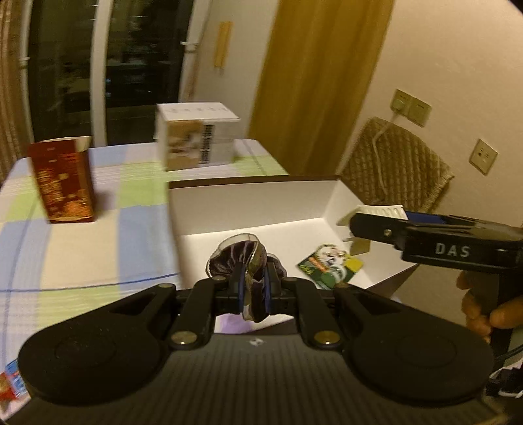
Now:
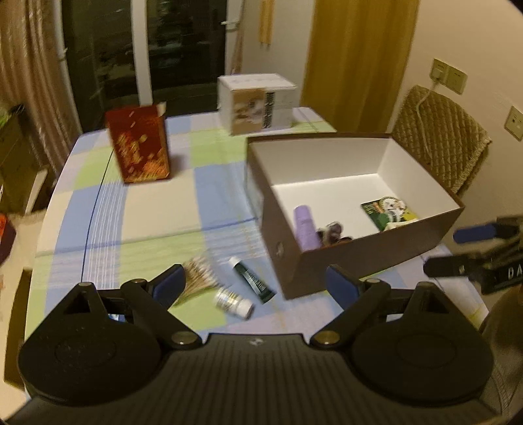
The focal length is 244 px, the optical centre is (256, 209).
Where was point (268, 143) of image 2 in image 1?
[192, 189]
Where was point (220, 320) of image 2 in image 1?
hidden
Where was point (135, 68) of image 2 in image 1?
[91, 84]
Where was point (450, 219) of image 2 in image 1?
[402, 278]
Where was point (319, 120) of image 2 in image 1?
[265, 155]
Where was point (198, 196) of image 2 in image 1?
[119, 243]
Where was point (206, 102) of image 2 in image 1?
hidden
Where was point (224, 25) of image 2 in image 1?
[183, 45]
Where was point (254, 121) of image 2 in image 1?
[190, 155]
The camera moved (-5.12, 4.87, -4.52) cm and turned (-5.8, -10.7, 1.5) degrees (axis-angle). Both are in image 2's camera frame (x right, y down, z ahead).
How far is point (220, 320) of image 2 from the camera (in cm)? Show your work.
In image 1: hidden, so can't triangulate
Depth by eye ≈ 29.7 cm
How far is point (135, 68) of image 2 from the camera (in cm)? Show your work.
In image 1: (91, 84)
Lens distortion: too large to triangulate
Depth by eye ≈ 132.0 cm
